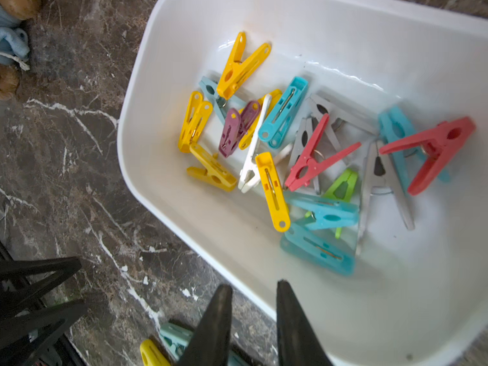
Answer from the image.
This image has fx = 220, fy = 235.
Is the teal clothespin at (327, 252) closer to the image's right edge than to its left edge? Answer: Yes
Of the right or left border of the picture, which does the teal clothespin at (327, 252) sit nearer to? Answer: Right
